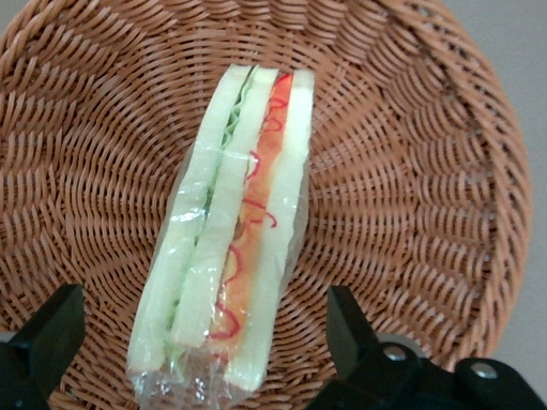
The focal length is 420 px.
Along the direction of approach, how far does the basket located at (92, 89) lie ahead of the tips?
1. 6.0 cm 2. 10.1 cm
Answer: 2. 10.1 cm
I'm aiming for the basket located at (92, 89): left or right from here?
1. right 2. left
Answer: 2. left
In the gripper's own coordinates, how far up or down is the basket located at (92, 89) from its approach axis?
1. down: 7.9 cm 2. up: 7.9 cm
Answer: 2. up: 7.9 cm
